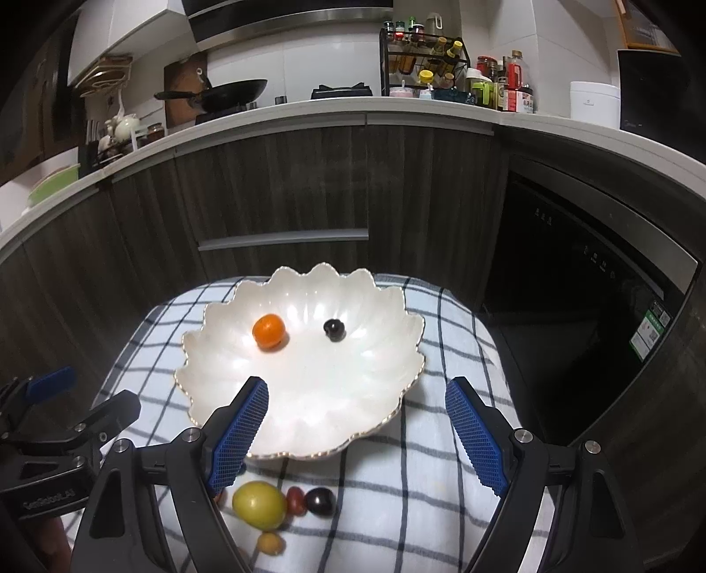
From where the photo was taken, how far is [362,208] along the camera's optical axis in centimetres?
73.6

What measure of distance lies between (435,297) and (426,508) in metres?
0.31

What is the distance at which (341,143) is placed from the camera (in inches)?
24.32

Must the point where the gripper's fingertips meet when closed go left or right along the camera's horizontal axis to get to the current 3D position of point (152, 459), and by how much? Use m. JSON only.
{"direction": "left", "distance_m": 0.066}

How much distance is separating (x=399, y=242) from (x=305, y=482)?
27.90 inches

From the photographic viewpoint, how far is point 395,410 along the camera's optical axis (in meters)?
0.20

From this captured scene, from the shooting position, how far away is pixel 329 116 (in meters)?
0.57

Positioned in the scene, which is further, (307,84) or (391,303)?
(307,84)

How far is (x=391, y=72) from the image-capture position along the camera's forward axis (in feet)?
2.69

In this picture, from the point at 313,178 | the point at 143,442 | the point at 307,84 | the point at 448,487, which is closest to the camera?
the point at 448,487

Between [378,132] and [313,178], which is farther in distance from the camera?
[313,178]

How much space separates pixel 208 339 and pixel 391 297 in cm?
24.2

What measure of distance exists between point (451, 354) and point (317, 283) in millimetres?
211

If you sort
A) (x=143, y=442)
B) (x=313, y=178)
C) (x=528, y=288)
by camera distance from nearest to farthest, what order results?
(x=143, y=442), (x=528, y=288), (x=313, y=178)

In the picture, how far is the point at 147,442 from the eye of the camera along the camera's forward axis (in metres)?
0.23

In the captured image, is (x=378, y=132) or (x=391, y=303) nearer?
(x=391, y=303)

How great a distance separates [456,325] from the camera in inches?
14.44

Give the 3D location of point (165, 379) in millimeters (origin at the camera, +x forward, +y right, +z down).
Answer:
(304, -269, 106)

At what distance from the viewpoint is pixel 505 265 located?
0.70 meters

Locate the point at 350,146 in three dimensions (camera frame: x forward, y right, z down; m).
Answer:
(0.625, -0.018, -0.412)

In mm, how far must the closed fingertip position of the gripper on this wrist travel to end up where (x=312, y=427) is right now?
164

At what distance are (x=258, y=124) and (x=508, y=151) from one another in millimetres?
677

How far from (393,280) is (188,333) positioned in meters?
0.33

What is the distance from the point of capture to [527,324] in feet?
1.98

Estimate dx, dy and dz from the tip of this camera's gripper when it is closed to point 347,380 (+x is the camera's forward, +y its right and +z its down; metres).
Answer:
(0.177, -0.011, 0.051)

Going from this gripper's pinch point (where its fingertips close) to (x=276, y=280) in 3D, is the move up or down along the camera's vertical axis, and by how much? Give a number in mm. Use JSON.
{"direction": "up", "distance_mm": 72}

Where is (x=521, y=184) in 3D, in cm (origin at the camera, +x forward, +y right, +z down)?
(55.0, 41.6, -30.3)
